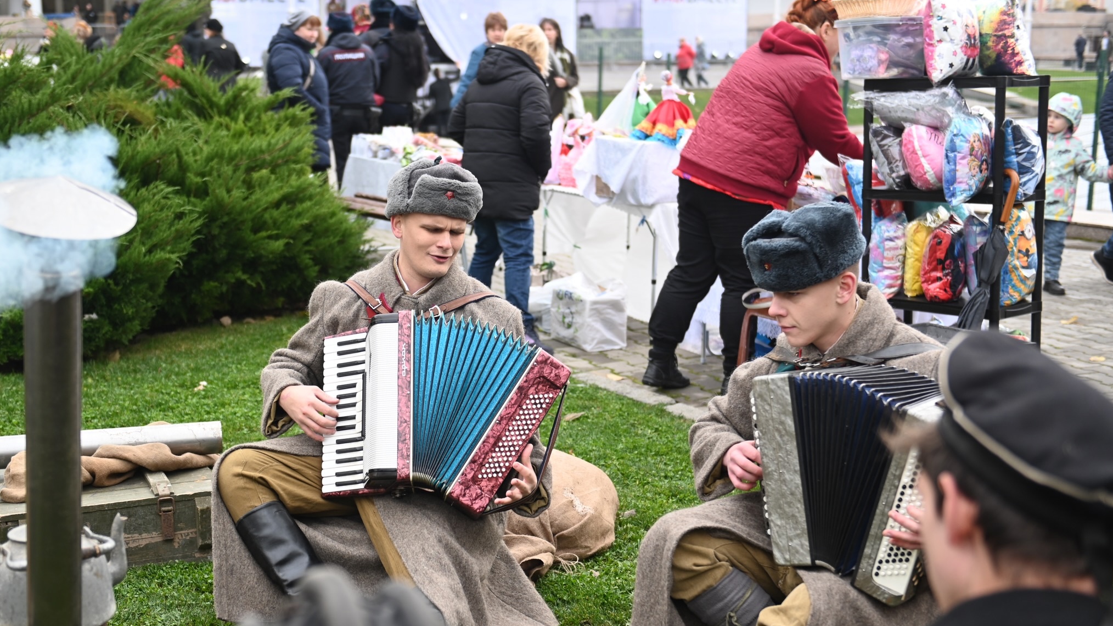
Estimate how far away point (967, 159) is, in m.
5.00
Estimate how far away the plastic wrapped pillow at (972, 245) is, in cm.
516.4
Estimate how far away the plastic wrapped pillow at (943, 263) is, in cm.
518.4
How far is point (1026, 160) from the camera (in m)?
5.14
